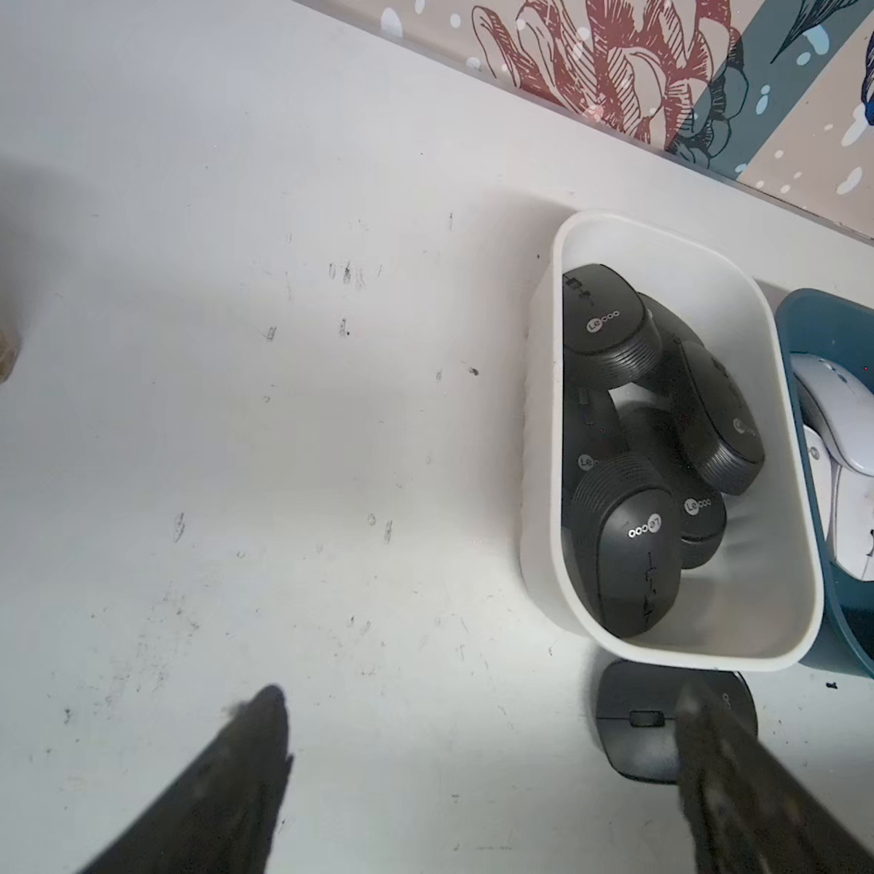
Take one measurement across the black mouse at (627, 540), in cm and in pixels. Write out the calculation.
True size: about 9.4 cm
Endpoints: (614, 457), (642, 632)
Apparent size = sqrt((642 - 614)^2 + (632 - 457)^2) = 177 px
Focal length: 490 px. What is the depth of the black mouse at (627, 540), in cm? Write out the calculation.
Distance from the camera = focal length * true size / apparent size = 490 * 9.4 / 177 = 26.0 cm
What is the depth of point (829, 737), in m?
0.309
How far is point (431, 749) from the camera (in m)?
0.237
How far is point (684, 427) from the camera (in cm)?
29.2
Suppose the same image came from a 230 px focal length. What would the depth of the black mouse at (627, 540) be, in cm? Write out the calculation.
Distance from the camera = focal length * true size / apparent size = 230 * 9.4 / 177 = 12.2 cm
